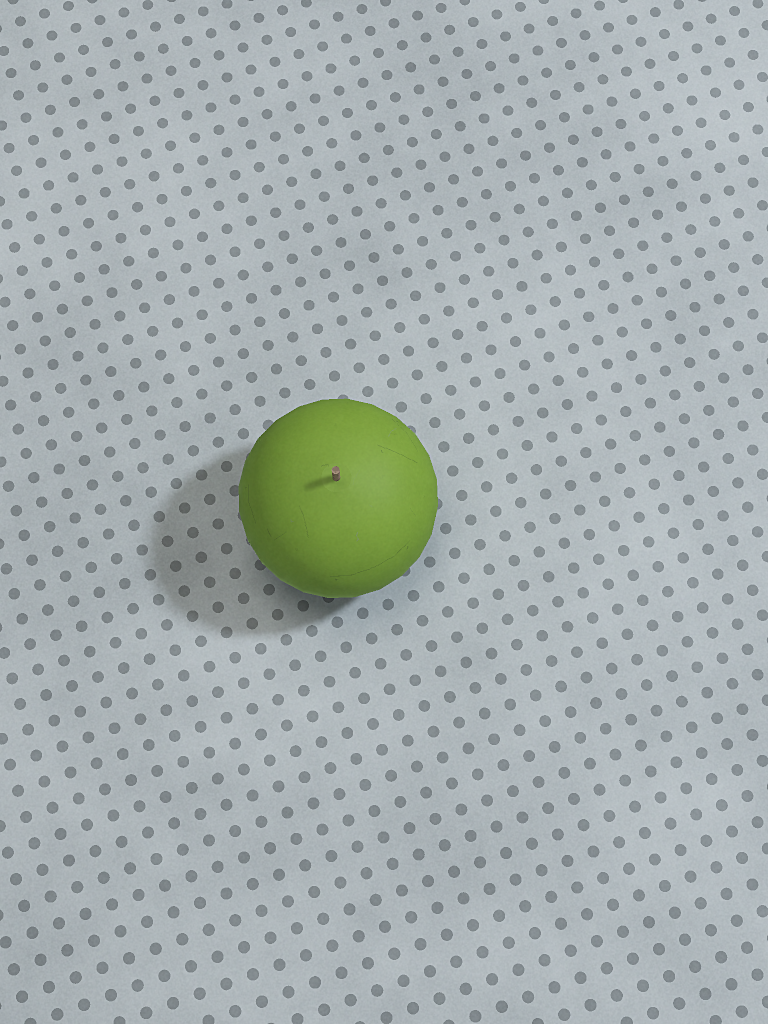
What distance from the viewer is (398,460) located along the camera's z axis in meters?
0.59

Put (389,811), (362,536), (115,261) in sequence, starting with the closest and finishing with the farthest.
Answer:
1. (362,536)
2. (389,811)
3. (115,261)

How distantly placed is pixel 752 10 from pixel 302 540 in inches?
10.67

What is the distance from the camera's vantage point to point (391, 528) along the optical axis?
0.59 metres

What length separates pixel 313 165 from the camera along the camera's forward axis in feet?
2.21

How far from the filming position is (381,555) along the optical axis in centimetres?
59.4

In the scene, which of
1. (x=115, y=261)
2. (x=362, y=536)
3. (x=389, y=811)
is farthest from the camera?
(x=115, y=261)

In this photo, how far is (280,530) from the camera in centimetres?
59.2

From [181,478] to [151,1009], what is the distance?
0.18 meters

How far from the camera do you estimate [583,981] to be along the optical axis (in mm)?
615

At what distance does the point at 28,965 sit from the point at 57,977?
0.01m

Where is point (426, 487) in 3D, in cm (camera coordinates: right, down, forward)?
(1.4, -0.8, 60.2)

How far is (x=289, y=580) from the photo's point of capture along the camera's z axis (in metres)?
0.61

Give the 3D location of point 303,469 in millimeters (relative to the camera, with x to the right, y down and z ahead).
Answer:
(-25, -13, 589)

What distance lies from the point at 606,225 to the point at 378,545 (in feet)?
0.53

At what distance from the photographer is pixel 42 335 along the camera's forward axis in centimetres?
66.0

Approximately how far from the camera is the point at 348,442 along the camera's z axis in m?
0.59

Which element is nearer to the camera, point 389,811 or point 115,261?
point 389,811

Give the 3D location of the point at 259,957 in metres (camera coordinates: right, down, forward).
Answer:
(-0.041, 0.148, 0.616)

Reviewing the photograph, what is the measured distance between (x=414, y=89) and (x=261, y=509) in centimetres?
18.3

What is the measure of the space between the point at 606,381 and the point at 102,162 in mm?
198

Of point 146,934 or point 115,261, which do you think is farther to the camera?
point 115,261

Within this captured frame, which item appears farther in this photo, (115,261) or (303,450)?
(115,261)
